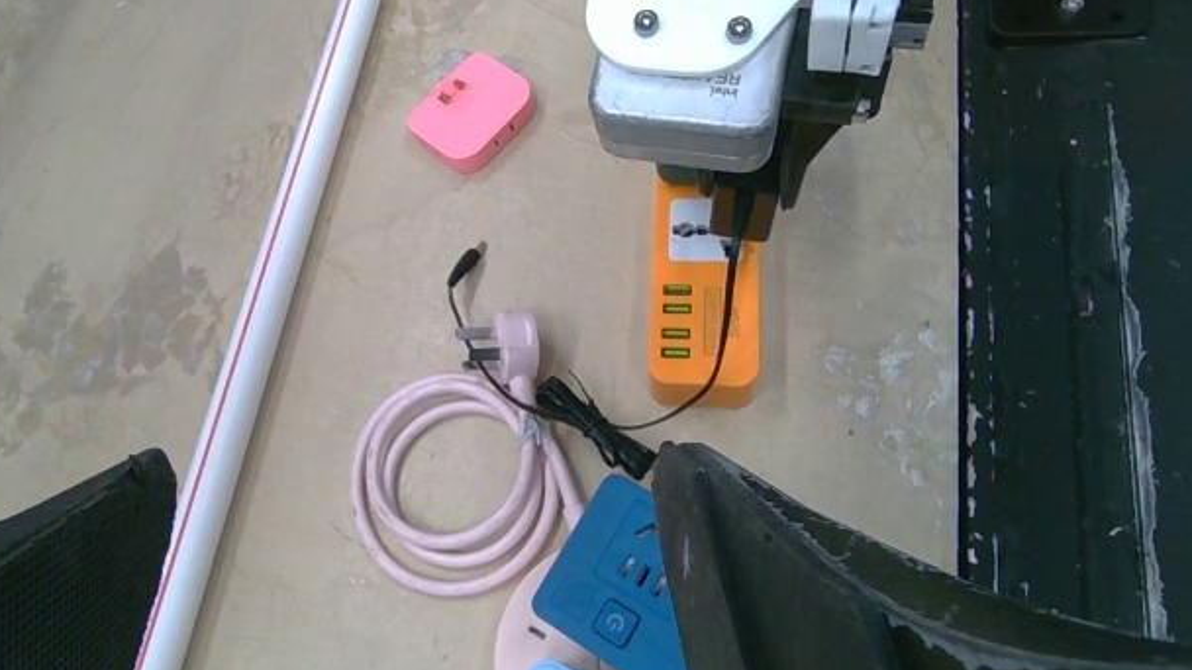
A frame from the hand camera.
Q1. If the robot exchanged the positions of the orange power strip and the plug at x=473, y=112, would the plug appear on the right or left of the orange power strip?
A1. right

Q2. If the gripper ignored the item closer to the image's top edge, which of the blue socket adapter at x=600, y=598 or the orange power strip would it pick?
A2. the blue socket adapter

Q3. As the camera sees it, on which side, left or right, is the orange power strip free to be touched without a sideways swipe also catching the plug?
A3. right

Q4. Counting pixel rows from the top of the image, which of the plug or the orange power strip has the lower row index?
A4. the plug

